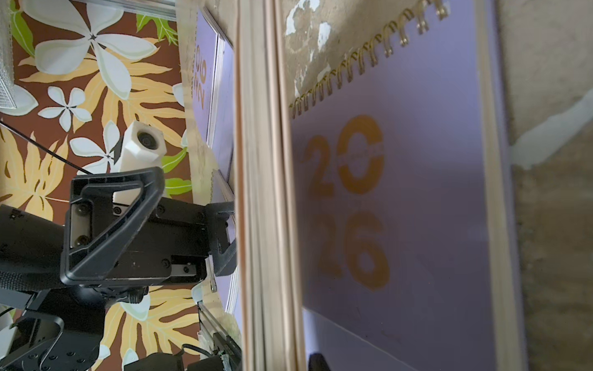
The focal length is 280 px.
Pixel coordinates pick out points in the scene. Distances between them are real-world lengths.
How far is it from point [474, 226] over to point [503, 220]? 0.8 cm
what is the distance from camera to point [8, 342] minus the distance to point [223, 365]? -16.0 cm
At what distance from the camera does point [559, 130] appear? 9.1 cm
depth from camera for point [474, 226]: 10.0 cm
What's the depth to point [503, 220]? 9.4 cm
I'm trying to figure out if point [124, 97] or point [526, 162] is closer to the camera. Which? point [526, 162]
